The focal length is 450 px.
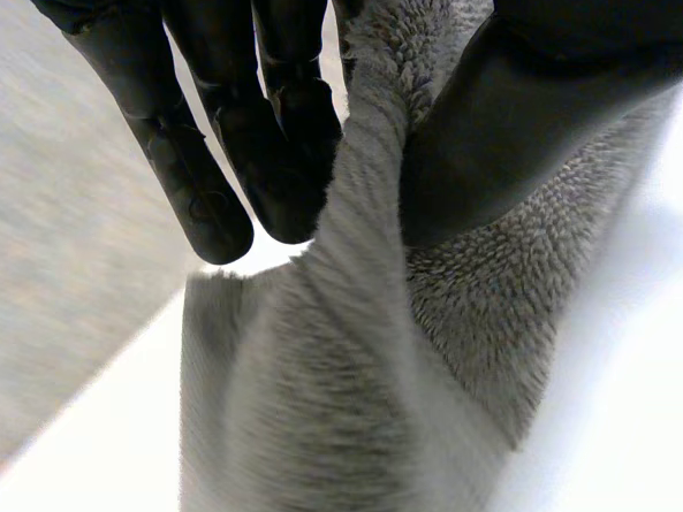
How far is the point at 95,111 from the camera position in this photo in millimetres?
607

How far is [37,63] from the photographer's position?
22.15 inches

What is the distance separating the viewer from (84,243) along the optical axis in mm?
617

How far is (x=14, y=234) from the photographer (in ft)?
1.861

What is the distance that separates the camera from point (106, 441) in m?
0.510

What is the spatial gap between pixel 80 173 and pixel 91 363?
0.263 metres

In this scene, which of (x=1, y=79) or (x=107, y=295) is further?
(x=107, y=295)

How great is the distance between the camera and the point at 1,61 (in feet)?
1.778

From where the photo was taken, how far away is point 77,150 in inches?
23.59

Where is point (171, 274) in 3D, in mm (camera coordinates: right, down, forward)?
(-260, 28, 694)

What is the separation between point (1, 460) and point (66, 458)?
132mm

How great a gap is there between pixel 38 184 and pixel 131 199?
11.2cm

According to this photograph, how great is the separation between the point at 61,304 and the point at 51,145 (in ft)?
0.682

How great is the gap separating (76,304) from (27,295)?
0.057m

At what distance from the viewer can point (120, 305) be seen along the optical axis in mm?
653

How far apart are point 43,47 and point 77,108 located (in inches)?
3.02

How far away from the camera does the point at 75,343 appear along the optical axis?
623 mm

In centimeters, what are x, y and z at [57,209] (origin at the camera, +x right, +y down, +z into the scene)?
(-37.0, -6.0, 59.2)

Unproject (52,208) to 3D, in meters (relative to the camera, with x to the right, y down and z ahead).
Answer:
(-0.374, -0.061, 0.589)
